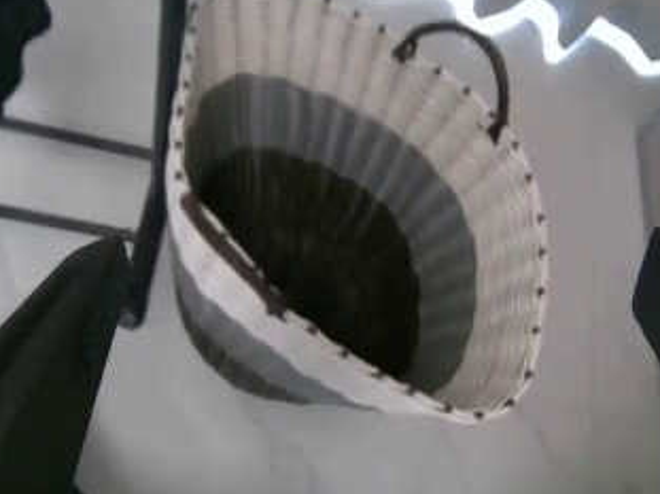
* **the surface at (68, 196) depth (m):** 1.050
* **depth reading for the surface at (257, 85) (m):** 0.874
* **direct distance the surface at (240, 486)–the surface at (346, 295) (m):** 0.317
